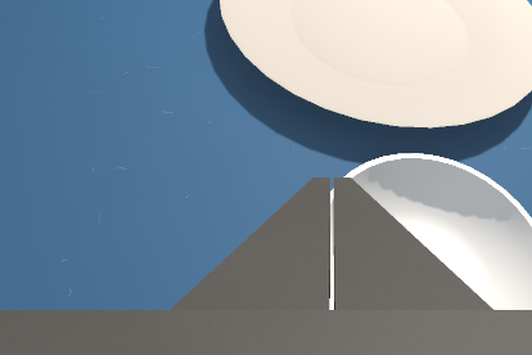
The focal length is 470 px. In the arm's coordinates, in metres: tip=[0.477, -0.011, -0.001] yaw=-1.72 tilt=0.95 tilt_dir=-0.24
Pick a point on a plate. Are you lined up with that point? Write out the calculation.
Plate: at (383, 23)
Where the gripper would land, going straight down: (305, 298)
Offset right in the image: about 0.050 m
Offset up in the image: about 0.206 m
Image right, in the arm's axes = (cos(yaw), sin(yaw)) = (cos(-1.72), sin(-1.72)) = (-0.149, -0.989)
Image up, in the arm's axes = (-sin(yaw), cos(yaw)) = (0.989, -0.149)
Move = offset right * image right + offset up * image up = 0.050 * (-0.149, -0.989) + 0.206 * (0.989, -0.149) = (0.196, -0.080) m
Target = tip + move = (0.477, -0.011) + (0.196, -0.080) = (0.673, -0.091) m
Length of the move = sqrt(0.196^2 + (-0.080)^2) = 0.212 m
Lined up (within 0.02 m)? 0.212 >= 0.02, so no
